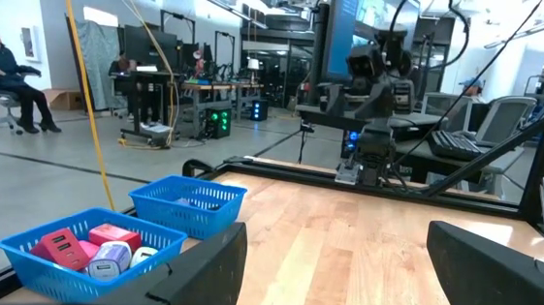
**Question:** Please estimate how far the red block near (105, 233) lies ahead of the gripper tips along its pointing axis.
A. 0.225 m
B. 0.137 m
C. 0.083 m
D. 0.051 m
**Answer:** A

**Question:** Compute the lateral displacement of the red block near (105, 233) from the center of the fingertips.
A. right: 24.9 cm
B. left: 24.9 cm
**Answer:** B

